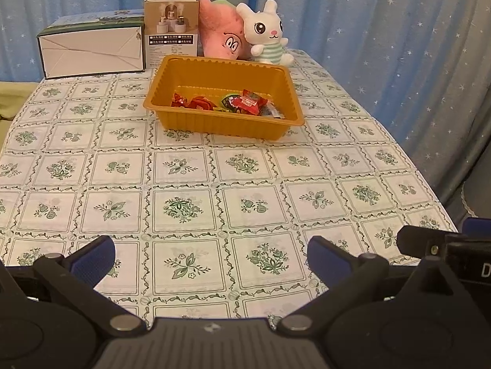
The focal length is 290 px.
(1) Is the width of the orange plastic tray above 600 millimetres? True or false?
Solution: false
